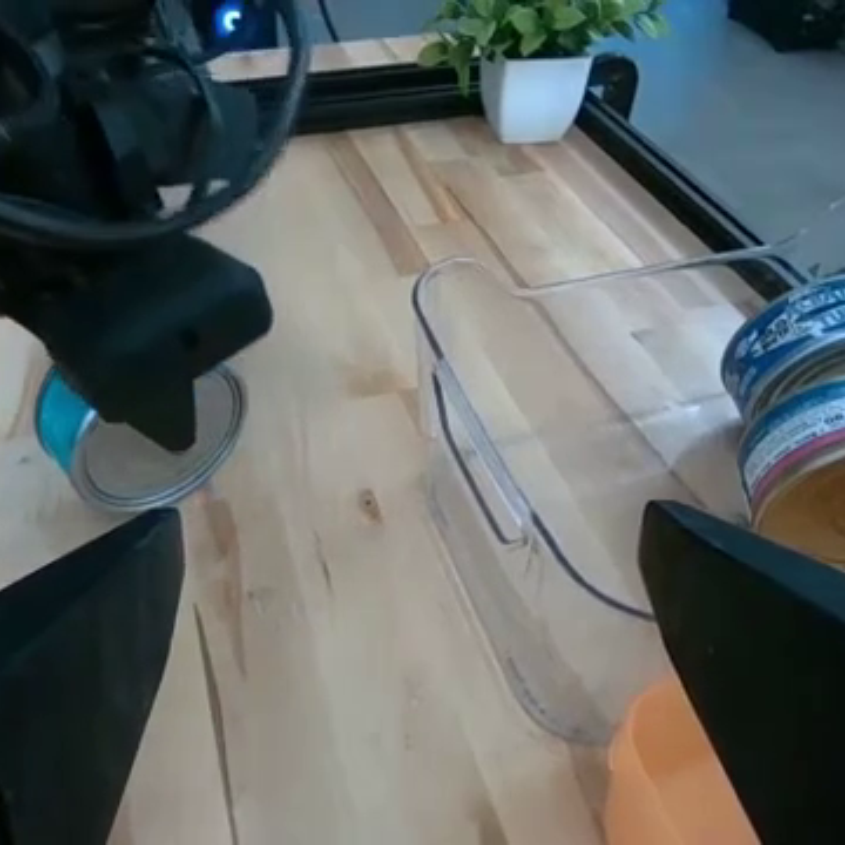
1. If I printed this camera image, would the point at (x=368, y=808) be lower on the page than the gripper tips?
yes
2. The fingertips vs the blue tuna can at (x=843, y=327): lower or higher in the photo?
lower
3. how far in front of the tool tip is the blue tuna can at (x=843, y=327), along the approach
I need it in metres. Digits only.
0.209
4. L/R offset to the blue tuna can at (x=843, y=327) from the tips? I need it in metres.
right: 0.189
